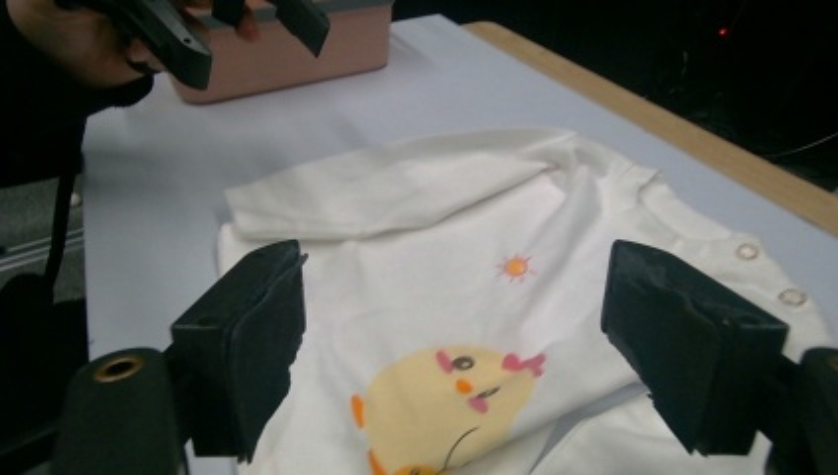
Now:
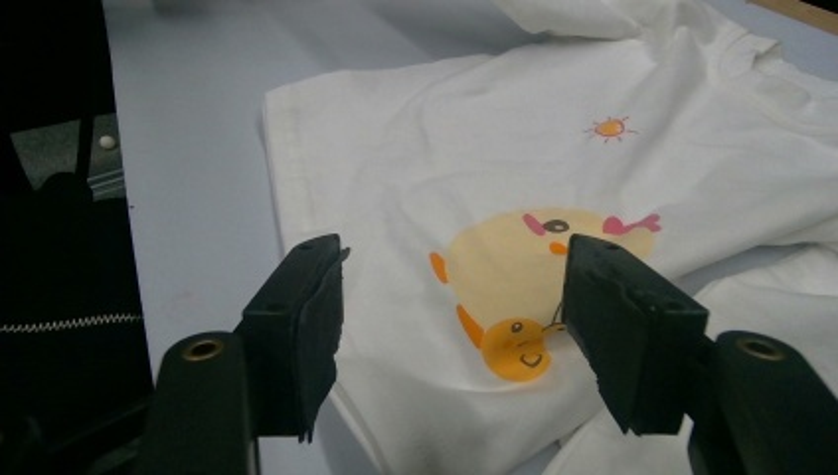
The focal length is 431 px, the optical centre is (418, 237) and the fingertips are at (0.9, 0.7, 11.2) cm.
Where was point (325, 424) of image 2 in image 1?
out of view
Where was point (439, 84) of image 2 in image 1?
[377, 218]
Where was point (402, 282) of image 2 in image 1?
[325, 426]
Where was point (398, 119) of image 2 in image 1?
[338, 254]
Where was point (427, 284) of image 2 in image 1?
[346, 428]
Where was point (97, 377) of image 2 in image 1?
out of view
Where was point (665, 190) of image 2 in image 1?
[557, 326]
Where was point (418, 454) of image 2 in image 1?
out of view
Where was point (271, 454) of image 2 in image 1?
out of view
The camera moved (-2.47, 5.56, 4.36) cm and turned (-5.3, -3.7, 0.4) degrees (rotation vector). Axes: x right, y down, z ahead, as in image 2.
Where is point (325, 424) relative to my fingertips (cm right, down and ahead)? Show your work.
Same point in image 1: out of view, so can't triangulate
Depth by eye ~ 15.0 cm
Right of the camera = (x - centre x) * depth / focal length = (325 - 418) * 15.0 / 431 = -3.2 cm
Down from the camera = (y - centre y) * depth / focal length = (424 - 237) * 15.0 / 431 = 6.5 cm
From the fingertips = (right, down, depth) - fingertips = (-3.2, 6.5, 15.0) - (0.9, 0.7, 11.2) = (-4.1, 5.8, 3.8) cm
Is that point where the fingertips would close? no
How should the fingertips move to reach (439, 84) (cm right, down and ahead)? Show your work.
Same point in image 1: (377, 218)
Lens distortion: small
Corrected for the turn = (377, 218) rotated by (5.3, 3.7, -0.4) degrees = (404, 178)
Parallax in y = 178 - 84 = 94 px
Pixels from centre = 178 - 237 = -59 px
Depth = (focal length * move down - pixels from centre * move ahead) / parallax = (431 * 5.56 - (-59) * 4.36) / 94 = (2396.36 - (-257.24)) / 94 = 2653.6 / 94 = 28.2 cm
Right of the camera = (x - centre x) * depth / focal length = (439 - 418) * 28.2 / 431 = 1.4 cm
Down from the camera = (y - centre y) * depth / focal length = (84 - 237) * 28.2 / 431 = -10.0 cm
From the fingertips = (right, down, depth) - fingertips = (1.4, -10.0, 28.2) - (0.9, 0.7, 11.2) = (0.5, -10.7, 17.0) cm
Is that point where the fingertips would close? no
